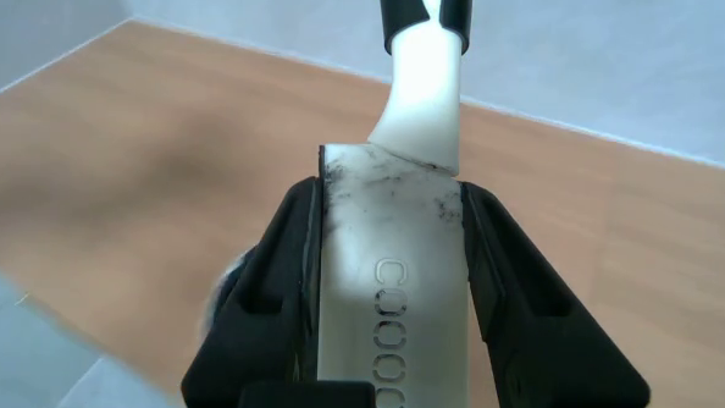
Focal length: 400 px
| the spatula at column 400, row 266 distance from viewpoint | 12.0 centimetres |
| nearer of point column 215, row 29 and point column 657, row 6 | Point column 657, row 6 |
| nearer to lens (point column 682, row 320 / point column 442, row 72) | Point column 442, row 72 |
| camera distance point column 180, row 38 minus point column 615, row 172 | 32.6 centimetres |
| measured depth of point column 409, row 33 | 14.5 centimetres |
